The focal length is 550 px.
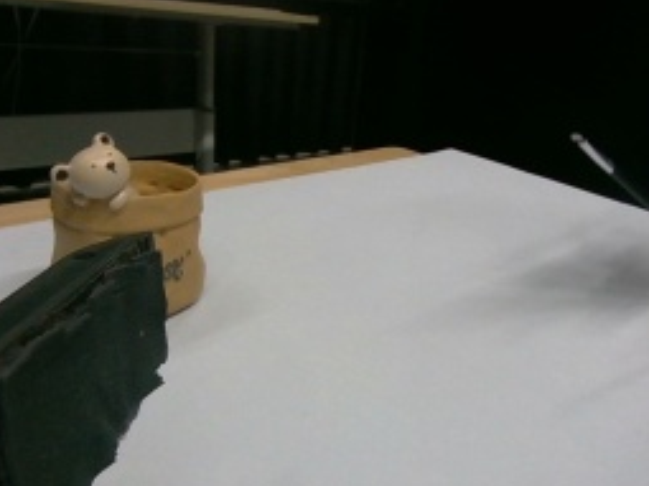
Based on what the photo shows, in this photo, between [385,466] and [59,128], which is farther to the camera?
[59,128]

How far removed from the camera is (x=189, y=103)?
222.9 centimetres

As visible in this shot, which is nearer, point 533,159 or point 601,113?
point 601,113

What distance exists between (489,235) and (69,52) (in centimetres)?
180.9

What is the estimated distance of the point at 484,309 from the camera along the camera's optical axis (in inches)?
14.69

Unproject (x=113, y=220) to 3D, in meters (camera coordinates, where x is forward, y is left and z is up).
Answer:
(0.290, 0.105, 0.012)

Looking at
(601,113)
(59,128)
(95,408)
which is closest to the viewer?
(95,408)

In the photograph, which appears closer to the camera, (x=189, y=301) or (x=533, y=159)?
(x=189, y=301)

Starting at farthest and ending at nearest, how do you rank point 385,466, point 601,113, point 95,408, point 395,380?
point 601,113, point 395,380, point 385,466, point 95,408

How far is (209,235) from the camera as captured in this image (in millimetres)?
448

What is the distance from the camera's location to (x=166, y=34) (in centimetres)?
204.6

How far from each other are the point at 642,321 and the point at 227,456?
30.2cm

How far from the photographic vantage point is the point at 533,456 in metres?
0.251

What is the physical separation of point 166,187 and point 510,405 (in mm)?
240

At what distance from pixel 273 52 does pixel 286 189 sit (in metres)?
2.052

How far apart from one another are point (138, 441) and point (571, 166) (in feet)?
4.047

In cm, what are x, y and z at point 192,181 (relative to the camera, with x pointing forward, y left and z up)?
(34.1, 7.8, 3.7)

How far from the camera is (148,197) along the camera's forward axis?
0.297 meters

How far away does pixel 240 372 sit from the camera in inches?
11.56

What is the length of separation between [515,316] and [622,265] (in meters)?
0.162

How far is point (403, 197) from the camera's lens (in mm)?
575

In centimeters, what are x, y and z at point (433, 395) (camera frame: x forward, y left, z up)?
(28.7, -5.8, -8.0)

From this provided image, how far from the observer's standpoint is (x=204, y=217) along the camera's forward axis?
479 mm
